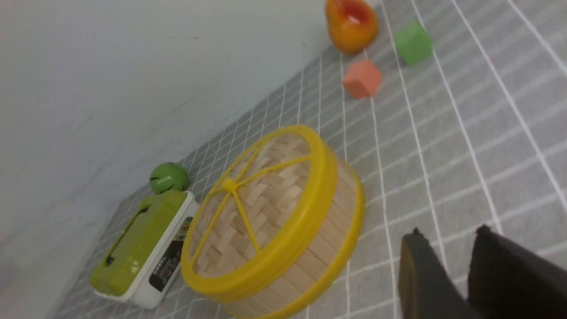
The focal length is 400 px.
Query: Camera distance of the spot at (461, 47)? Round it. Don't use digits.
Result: Forty-two centimetres.
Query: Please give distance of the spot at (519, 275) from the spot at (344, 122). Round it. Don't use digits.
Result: Forty-two centimetres.
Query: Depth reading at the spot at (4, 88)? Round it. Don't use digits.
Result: Seventy-eight centimetres.
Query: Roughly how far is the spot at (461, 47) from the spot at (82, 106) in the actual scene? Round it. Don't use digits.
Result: Seventy-two centimetres.
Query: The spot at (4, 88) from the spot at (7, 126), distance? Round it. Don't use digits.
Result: Ten centimetres.
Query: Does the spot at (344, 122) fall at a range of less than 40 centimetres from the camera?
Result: No.
